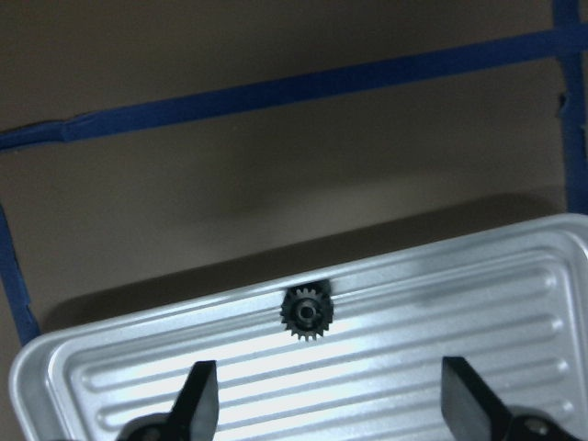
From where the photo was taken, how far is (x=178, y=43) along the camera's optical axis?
16.9 centimetres

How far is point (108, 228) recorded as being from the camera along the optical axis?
0.182 meters

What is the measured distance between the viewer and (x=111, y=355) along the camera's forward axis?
18.8 cm

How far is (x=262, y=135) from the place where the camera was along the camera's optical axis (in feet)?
0.570

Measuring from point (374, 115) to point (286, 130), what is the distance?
36 millimetres

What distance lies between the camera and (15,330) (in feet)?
0.625

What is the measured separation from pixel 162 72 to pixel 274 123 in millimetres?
49

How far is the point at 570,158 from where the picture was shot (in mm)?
171

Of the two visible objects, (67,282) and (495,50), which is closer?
(495,50)

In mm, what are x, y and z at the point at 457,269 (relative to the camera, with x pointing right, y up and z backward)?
(67, -20, -178)

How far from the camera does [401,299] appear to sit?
0.181 metres

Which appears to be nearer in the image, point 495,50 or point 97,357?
point 495,50

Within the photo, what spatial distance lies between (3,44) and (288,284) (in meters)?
0.151

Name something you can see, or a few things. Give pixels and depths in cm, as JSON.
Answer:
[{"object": "metal tray", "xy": [431, 367], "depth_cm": 18.6}]

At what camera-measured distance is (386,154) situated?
0.173m

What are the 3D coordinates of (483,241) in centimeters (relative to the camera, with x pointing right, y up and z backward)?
(7.6, -0.8, -17.4)

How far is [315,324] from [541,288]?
9.6cm
